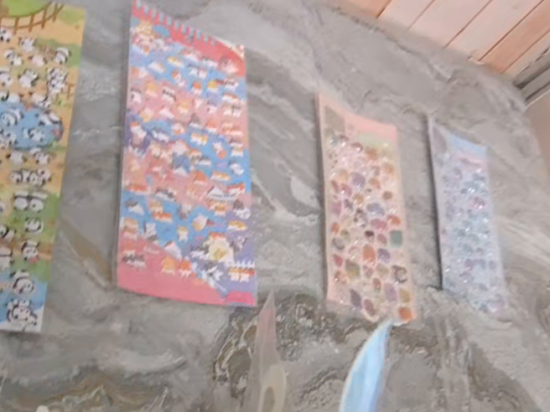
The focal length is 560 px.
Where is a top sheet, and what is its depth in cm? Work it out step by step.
Position in the image: (183, 177)
Edge pixels: (123, 151), (248, 155)
Size in pixels = √((248 − 123)² + (155 − 151)²) = 125 px
Actual size ≈ 9.0 cm
Distance = focal length × actual size / size in pixels = 560 × 9.0 / 125 = 40.3 cm
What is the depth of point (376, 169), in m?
0.52
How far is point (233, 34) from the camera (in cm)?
47.4
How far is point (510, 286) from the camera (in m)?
0.59
